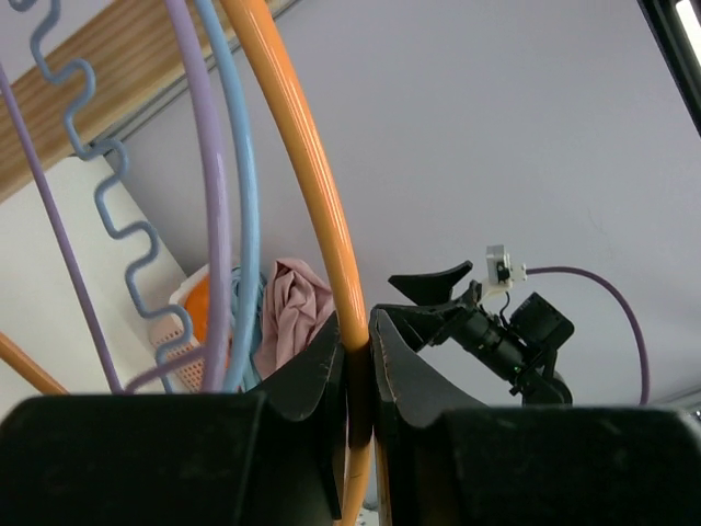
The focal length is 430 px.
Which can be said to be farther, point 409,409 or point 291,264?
point 291,264

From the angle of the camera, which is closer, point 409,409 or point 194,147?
point 409,409

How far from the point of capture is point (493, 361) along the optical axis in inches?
22.21

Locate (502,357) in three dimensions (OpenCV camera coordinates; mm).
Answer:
(192, 123, 560)

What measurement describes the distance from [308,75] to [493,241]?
1.507 ft

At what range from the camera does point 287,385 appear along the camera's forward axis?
0.085 m

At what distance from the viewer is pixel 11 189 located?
11.36 inches

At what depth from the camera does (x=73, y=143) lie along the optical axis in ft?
0.861

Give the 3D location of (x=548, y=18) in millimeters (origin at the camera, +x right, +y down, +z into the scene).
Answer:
(310, -396, 683)

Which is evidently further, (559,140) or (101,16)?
(559,140)

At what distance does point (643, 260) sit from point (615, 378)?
0.256 metres

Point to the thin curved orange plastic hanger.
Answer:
(315, 182)

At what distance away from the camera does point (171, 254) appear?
34.06 inches

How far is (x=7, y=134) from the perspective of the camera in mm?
269

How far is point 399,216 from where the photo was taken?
0.823 metres

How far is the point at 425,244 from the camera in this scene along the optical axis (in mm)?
832

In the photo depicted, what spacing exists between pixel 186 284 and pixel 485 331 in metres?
0.470

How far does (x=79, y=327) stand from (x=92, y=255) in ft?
0.448
